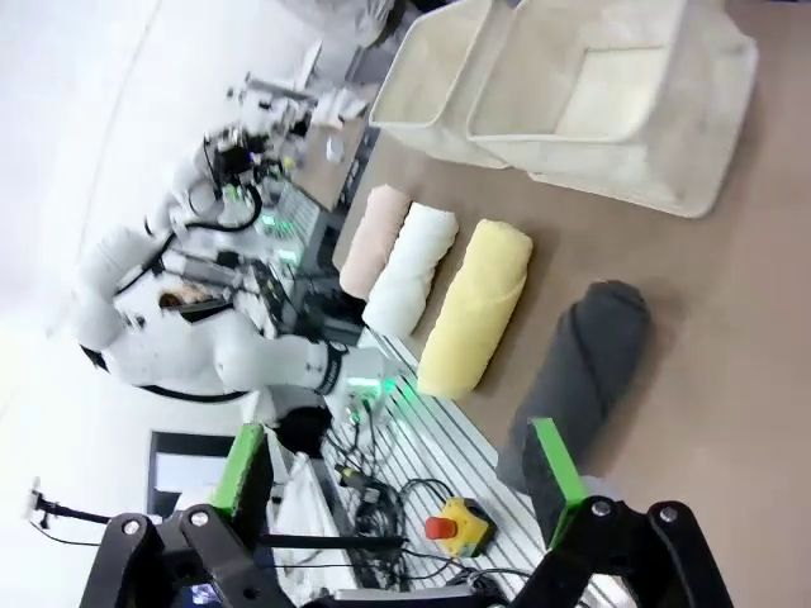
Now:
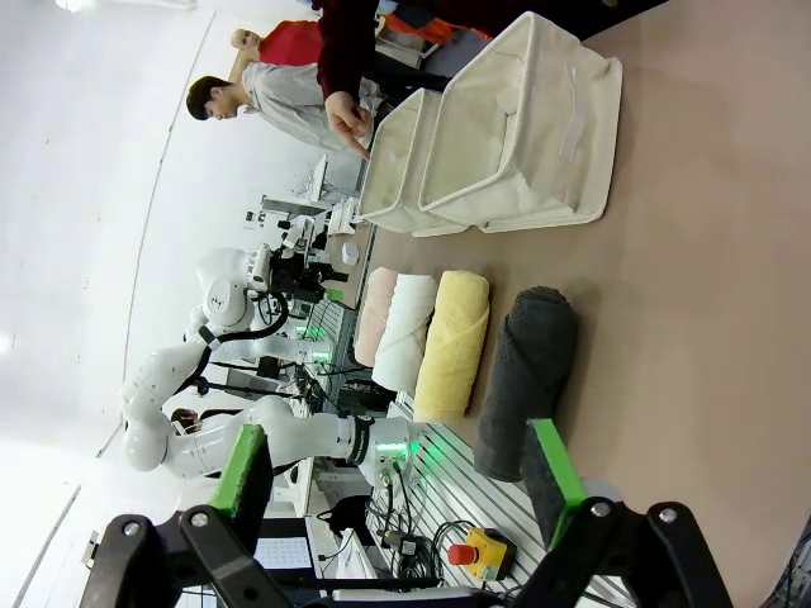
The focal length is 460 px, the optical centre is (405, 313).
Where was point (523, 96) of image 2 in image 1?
[666, 52]
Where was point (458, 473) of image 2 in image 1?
[435, 425]
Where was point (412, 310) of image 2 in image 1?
[425, 250]
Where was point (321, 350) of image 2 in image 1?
[288, 250]
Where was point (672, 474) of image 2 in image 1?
[727, 540]
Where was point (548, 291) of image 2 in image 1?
[628, 291]
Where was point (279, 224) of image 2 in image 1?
[259, 105]
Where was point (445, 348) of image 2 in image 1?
[470, 315]
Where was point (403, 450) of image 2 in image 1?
[375, 387]
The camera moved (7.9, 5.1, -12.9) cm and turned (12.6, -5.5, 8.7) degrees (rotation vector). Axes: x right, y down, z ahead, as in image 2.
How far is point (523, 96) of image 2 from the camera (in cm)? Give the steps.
Match in image 1: (666, 52)
Lens distortion: too large to triangulate
Depth ~ 42.2 cm
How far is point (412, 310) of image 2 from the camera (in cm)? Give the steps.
Match in image 1: (425, 250)
Lens distortion: small
Without the rotation = (425, 250) rotated by (-12.6, 5.5, -8.7) degrees = (467, 346)
Disparity in x = 467 - 412 = 55 px
Pixels from centre = 467 - 405 = 62 px
Depth = (focal length * move right - pixels from centre * move ahead) / disparity = (460 * 7.9 - 62 * (-12.9)) / 55 = (3634 - (-799.8)) / 55 = 4433.8 / 55 = 80.6 cm
